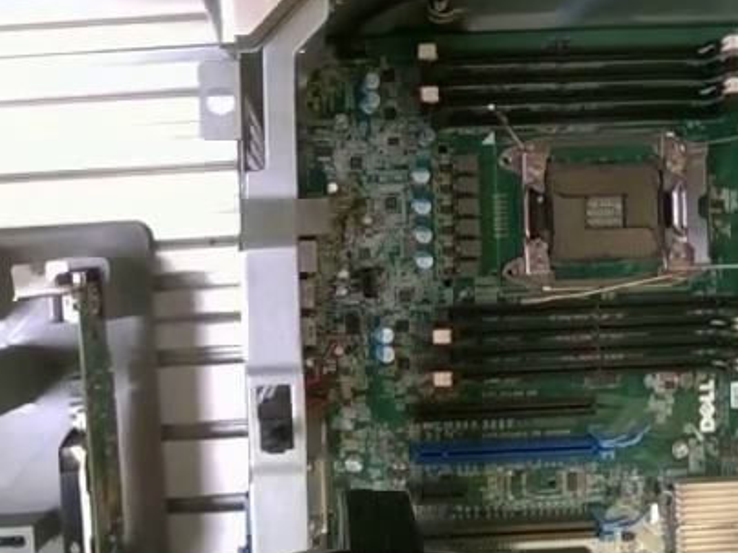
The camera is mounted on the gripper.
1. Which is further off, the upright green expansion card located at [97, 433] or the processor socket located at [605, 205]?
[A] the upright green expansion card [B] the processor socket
[B] the processor socket
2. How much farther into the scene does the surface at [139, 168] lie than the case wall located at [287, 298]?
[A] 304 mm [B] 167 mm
[B] 167 mm
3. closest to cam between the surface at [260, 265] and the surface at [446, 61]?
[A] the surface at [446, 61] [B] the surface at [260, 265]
[B] the surface at [260, 265]
